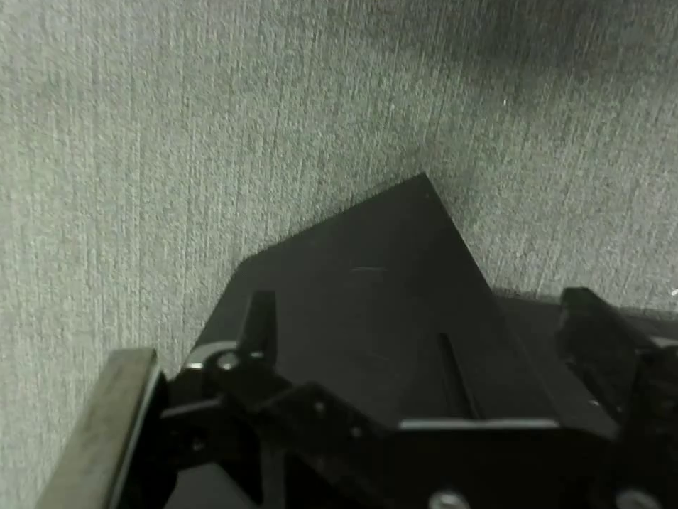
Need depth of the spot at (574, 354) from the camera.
15.4 cm

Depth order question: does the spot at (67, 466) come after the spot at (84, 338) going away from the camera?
no

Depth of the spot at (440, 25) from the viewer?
77.5 cm

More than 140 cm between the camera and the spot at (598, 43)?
no

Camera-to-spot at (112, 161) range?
87.4 cm

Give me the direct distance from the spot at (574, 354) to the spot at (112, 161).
87.1 cm

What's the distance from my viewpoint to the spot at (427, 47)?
78.7 cm

